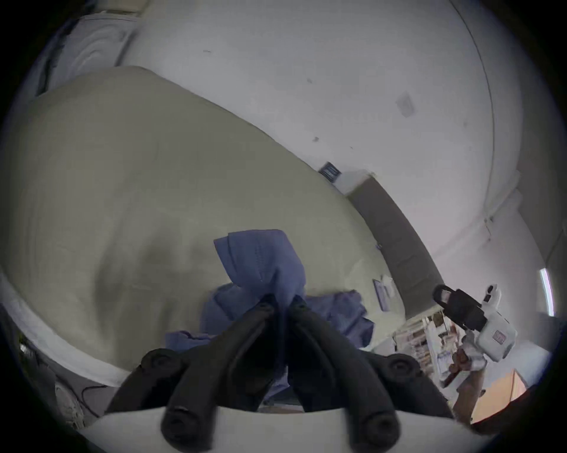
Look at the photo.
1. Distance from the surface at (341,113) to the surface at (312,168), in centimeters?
Around 47.1 centimeters.
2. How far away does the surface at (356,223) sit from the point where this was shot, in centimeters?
About 100.9 centimeters from the camera.
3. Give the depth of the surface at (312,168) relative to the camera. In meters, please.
Approximately 1.193 meters.
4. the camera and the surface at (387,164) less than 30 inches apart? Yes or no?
no
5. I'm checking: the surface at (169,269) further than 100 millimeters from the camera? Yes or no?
yes
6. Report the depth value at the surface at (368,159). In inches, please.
It's about 49.1 inches away.
